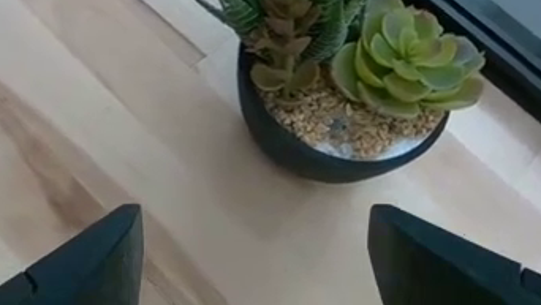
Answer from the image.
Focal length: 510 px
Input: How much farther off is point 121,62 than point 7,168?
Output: Around 39 mm deeper.
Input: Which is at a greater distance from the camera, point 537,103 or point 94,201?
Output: Point 537,103, I'd say.
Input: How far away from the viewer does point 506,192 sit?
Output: 305 mm from the camera.
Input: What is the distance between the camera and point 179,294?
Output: Approximately 237 mm.
